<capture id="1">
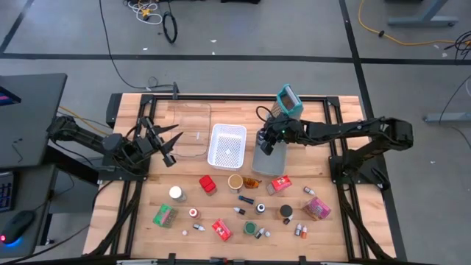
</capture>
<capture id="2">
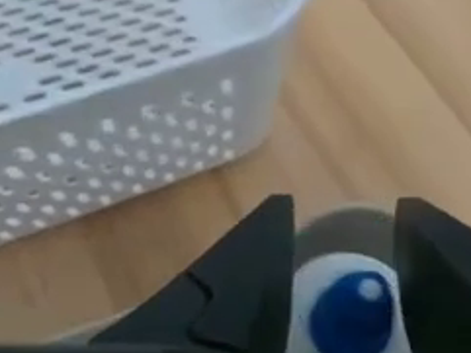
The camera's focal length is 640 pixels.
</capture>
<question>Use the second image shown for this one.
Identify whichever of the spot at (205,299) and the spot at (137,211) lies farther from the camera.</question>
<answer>the spot at (137,211)</answer>
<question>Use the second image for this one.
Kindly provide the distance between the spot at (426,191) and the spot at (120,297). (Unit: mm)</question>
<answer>114 mm</answer>
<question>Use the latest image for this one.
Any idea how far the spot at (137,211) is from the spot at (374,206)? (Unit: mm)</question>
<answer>84 mm</answer>
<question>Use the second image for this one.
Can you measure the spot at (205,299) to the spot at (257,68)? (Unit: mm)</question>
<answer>107 mm</answer>
